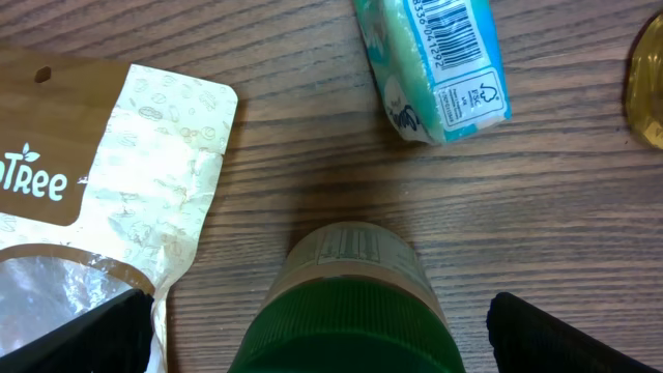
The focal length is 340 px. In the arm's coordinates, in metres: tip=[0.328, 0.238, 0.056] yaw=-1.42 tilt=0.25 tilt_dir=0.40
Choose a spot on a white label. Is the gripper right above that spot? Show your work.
White label: pixel (470, 96)
Going straight down, the gripper lands at: (328, 307)
Offset right in the picture ≈ 0.037 m
Offset up in the picture ≈ 0.058 m
Picture right, in the arm's axes = (cos(yaw), sin(yaw)) = (cos(-1.42), sin(-1.42)) = (0.150, -0.989)
Picture up, in the arm's axes = (-sin(yaw), cos(yaw)) = (0.989, 0.150)
Move = offset right · picture right + offset up · picture up = 0.037 · (0.150, -0.989) + 0.058 · (0.989, 0.150) = (0.063, -0.028) m
Target = tip + move = (0.328, 0.238) + (0.063, -0.028) = (0.391, 0.210) m
Distance to move = √(0.063² + (-0.028)²) = 0.069 m
Lined up (within 0.02 m)? 0.069 ≥ 0.02, so no
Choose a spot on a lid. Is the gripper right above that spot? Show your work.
Lid: pixel (346, 324)
Going straight down, the gripper lands at: (328, 307)
Offset right in the picture ≈ 0.005 m
Offset up in the picture ≈ 0.006 m, after correcting for the viewing angle (in raw pixels, the point is below the landing spot)
Picture right, in the arm's axes = (cos(yaw), sin(yaw)) = (cos(-1.42), sin(-1.42)) = (0.150, -0.989)
Picture up, in the arm's axes = (-sin(yaw), cos(yaw)) = (0.989, 0.150)
Move = offset right · picture right + offset up · picture up = 0.005 · (0.150, -0.989) + 0.006 · (0.989, 0.150) = (0.007, -0.004) m
Target = tip + move = (0.328, 0.238) + (0.007, -0.004) = (0.335, 0.234) m
Distance to move = √(0.007² + (-0.004)²) = 0.008 m
Lined up (within 0.02 m)? 0.008 < 0.02, so yes
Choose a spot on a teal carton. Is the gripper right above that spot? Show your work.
Teal carton: pixel (429, 36)
Going straight down, the gripper lands at: (328, 307)
Offset right in the picture ≈ 0.026 m
Offset up in the picture ≈ 0.074 m
Picture right, in the arm's axes = (cos(yaw), sin(yaw)) = (cos(-1.42), sin(-1.42)) = (0.150, -0.989)
Picture up, in the arm's axes = (-sin(yaw), cos(yaw)) = (0.989, 0.150)
Move = offset right · picture right + offset up · picture up = 0.026 · (0.150, -0.989) + 0.074 · (0.989, 0.150) = (0.077, -0.015) m
Target = tip + move = (0.328, 0.238) + (0.077, -0.015) = (0.405, 0.223) m
Distance to move = √(0.077² + (-0.015)²) = 0.078 m
Lined up (within 0.02 m)? 0.078 ≥ 0.02, so no
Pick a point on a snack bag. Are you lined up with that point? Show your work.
Snack bag: pixel (116, 125)
Going straight down, the gripper lands at: (328, 307)
Offset right in the picture ≈ -0.085 m
Offset up in the picture ≈ 0.049 m
Picture right, in the arm's axes = (cos(yaw), sin(yaw)) = (cos(-1.42), sin(-1.42)) = (0.150, -0.989)
Picture up, in the arm's axes = (-sin(yaw), cos(yaw)) = (0.989, 0.150)
Move = offset right · picture right + offset up · picture up = -0.085 · (0.150, -0.989) + 0.049 · (0.989, 0.150) = (0.036, 0.091) m
Target = tip + move = (0.328, 0.238) + (0.036, 0.091) = (0.364, 0.329) m
Distance to move = √(0.036² + 0.091²) = 0.098 m
Lined up (within 0.02 m)? 0.098 ≥ 0.02, so no
